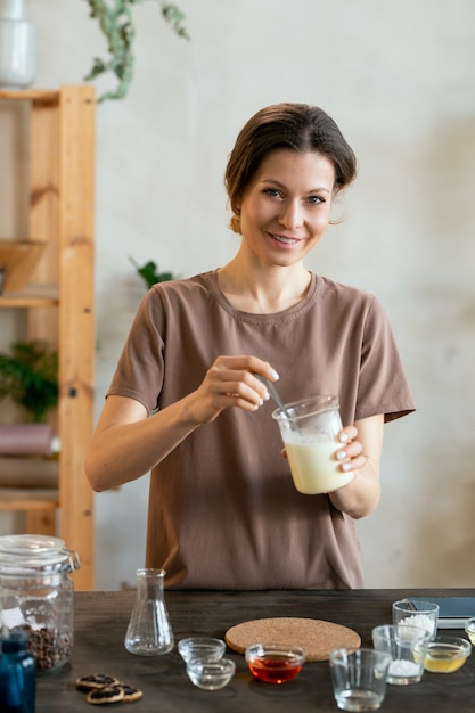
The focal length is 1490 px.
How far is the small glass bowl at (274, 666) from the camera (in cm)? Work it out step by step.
Opposite edges: (245, 659), (305, 661)
Physical size ~ 6.9 cm
Apparent size = sqrt((305 - 245)**2 + (661 - 659)**2) = 60 px
Distance = focal length * physical size / apparent size = 1490 * 6.9 / 60 = 171.3 cm
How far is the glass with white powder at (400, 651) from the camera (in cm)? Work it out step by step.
Opposite edges: (400, 625), (400, 685)
Physical size ~ 7.0 cm
Apparent size = 685 - 625 = 60 px
Distance = focal length * physical size / apparent size = 1490 * 7.0 / 60 = 173.8 cm
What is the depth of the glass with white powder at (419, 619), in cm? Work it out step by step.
Opposite edges: (392, 618), (438, 618)
Physical size ~ 5.8 cm
Apparent size = 438 - 392 = 46 px
Distance = focal length * physical size / apparent size = 1490 * 5.8 / 46 = 187.9 cm
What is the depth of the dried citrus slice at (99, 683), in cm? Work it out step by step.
Opposite edges: (76, 689), (114, 677)
Physical size ~ 4.5 cm
Apparent size = sqrt((114 - 76)**2 + (689 - 677)**2) = 40 px
Distance = focal length * physical size / apparent size = 1490 * 4.5 / 40 = 167.6 cm
